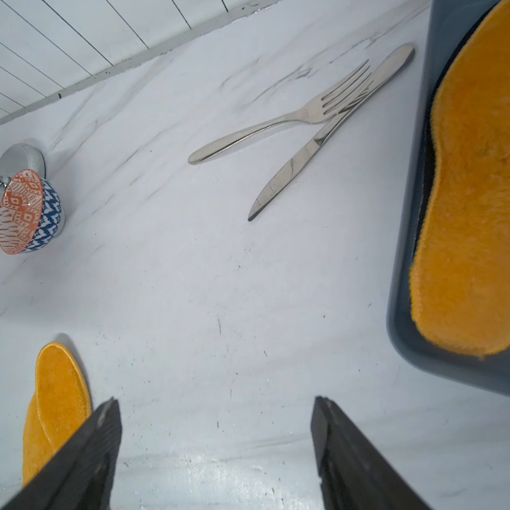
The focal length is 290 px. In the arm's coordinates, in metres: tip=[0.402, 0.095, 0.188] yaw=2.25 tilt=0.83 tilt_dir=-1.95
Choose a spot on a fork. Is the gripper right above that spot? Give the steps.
Fork: pixel (285, 118)
Spot straight below the gripper: (315, 362)
Error right in the image ~ -0.012 m
Error up in the image ~ 0.216 m
Image right, in the arm's axes = (cos(yaw), sin(yaw)) = (cos(2.25), sin(2.25)) = (-0.628, 0.778)
Image up, in the arm's axes = (-sin(yaw), cos(yaw)) = (-0.778, -0.628)
Move = error right * image right + error up * image up = -0.012 * (-0.628, 0.778) + 0.216 * (-0.778, -0.628) = (-0.161, -0.145) m
Goal = tip + move = (0.402, 0.095) + (-0.161, -0.145) = (0.241, -0.050) m
Length of the move = sqrt((-0.161)**2 + (-0.145)**2) = 0.217 m
Lined up (within 0.02 m)? 0.217 >= 0.02, so no
